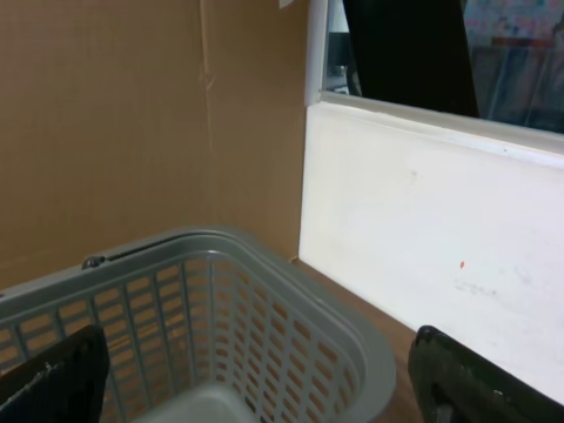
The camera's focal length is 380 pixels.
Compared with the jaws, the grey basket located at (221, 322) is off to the left.
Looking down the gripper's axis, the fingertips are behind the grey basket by 313 millimeters.
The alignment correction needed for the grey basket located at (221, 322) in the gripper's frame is 45 millimeters to the left and 276 millimeters down.
